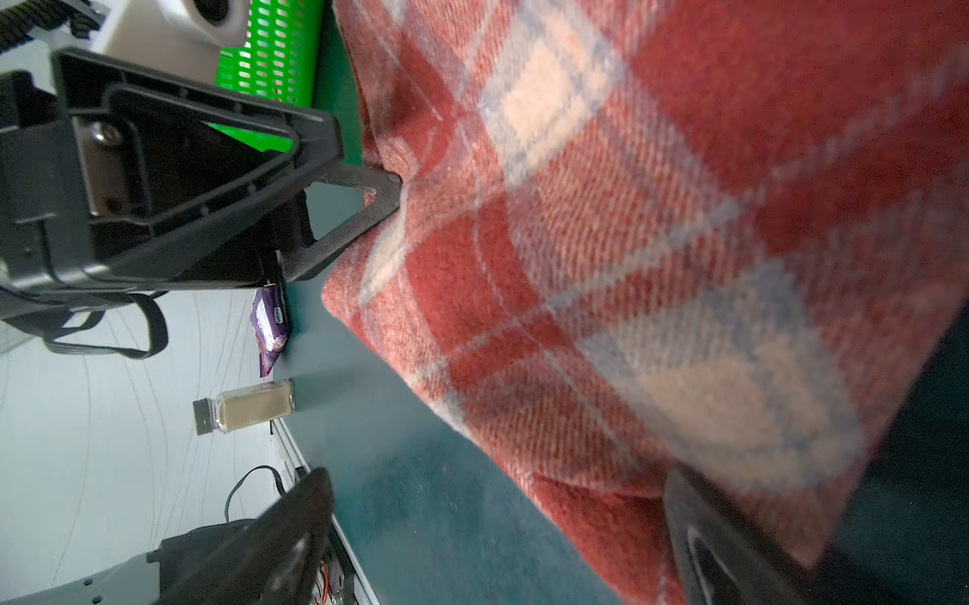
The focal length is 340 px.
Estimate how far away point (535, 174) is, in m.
0.107
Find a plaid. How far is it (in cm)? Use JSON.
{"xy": [661, 276], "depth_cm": 8.1}
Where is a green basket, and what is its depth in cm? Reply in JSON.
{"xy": [270, 70], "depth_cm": 30.0}
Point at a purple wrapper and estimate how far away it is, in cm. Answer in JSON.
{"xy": [267, 318], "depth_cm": 46.7}
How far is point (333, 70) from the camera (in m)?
0.294
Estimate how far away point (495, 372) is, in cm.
12.2
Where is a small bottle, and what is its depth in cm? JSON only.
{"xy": [247, 406], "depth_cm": 45.2}
